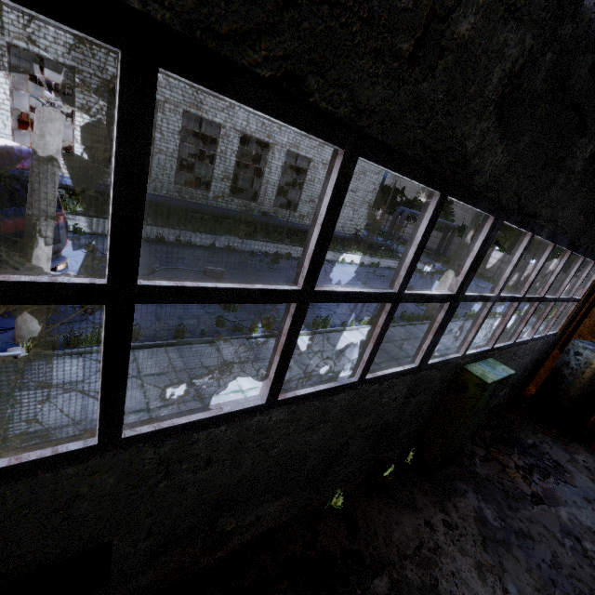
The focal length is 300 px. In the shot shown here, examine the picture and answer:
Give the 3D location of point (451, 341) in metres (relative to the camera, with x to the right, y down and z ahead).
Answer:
(7.26, 2.08, 14.03)

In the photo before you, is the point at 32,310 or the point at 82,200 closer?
the point at 32,310

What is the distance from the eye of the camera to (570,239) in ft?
18.2

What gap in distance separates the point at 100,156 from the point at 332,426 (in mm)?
23629

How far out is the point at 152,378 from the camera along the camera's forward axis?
651cm

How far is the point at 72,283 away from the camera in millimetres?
1500

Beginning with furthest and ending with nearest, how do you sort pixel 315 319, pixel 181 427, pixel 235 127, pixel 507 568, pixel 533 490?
pixel 235 127 > pixel 315 319 > pixel 533 490 > pixel 507 568 > pixel 181 427

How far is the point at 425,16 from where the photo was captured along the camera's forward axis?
185cm

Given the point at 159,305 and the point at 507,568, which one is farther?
the point at 159,305

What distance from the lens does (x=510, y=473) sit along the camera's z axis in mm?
6828

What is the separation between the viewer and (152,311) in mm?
8961

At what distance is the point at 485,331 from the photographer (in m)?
17.1

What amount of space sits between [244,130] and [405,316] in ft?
64.2

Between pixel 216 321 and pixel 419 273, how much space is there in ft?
79.7

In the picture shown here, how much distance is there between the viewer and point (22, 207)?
6.15 metres

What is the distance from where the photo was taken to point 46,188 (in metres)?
5.39

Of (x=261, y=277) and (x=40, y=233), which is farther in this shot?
(x=261, y=277)

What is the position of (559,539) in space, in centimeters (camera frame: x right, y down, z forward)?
(495, 458, 562)

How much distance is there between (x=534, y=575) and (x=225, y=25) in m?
7.94

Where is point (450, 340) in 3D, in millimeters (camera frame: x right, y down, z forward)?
(7253, 2050, 14109)

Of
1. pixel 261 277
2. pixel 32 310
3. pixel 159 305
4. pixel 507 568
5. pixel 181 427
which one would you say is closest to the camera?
pixel 181 427

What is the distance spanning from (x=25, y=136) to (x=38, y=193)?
2132 centimetres

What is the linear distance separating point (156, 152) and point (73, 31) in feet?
79.0
